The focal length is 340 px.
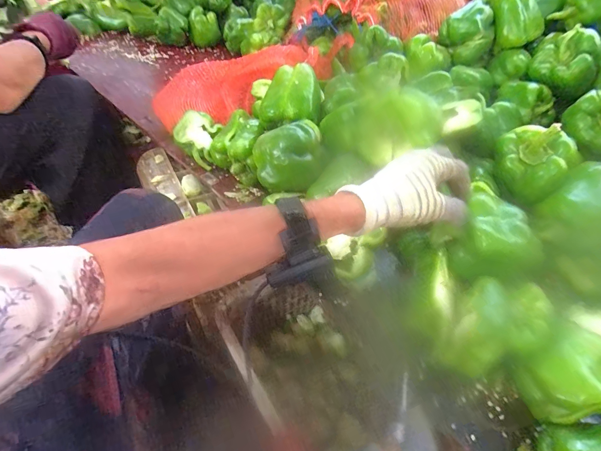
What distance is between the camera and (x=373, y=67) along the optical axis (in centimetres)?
54.3

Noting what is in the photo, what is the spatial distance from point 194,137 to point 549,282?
0.605 metres

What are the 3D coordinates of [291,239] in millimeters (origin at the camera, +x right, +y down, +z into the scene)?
(-8, 13, 304)

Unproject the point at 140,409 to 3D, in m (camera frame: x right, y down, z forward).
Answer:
(-0.176, 0.202, 0.372)

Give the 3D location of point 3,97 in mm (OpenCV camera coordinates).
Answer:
(-439, -189, 499)

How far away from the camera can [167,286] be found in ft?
0.885

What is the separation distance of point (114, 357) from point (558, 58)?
74.5cm

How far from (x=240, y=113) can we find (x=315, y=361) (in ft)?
1.569

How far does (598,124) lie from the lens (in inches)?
18.85

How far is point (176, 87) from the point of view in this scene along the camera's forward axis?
2.059 ft

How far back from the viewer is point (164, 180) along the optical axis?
1.950ft

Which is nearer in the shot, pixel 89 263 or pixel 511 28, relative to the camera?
pixel 89 263

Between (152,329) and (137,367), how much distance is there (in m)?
0.043

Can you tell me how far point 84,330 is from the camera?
22.5 cm

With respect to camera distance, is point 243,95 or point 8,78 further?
point 243,95

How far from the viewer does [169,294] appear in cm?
27.4

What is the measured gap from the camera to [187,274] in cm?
27.3

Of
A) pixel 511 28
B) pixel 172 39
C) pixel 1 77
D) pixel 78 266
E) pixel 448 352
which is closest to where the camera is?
pixel 78 266

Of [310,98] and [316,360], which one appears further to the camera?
[316,360]

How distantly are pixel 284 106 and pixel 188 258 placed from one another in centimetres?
32.8

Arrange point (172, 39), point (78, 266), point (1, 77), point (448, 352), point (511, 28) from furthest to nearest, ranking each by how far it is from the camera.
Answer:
1. point (172, 39)
2. point (511, 28)
3. point (1, 77)
4. point (448, 352)
5. point (78, 266)

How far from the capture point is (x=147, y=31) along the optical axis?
88.2 cm

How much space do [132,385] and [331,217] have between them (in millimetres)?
289
